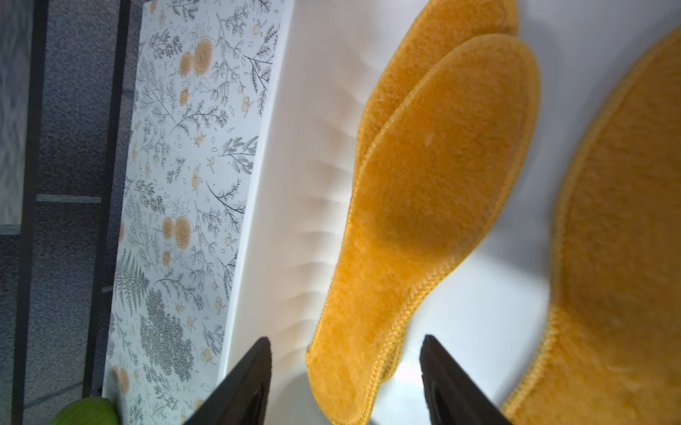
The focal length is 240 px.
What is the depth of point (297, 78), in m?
0.12
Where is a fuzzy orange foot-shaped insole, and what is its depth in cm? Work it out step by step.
Location: (445, 154)
Endpoints: (309, 378), (521, 42)
Apparent span = sqrt((521 - 309)^2 + (378 - 42)^2) = 397 px
Actual span ≈ 22.2 cm
Distance = focal length * actual span / apparent span = 240 * 22.2 / 397 = 13.4 cm
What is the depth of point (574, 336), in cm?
10.4
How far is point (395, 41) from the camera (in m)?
0.15
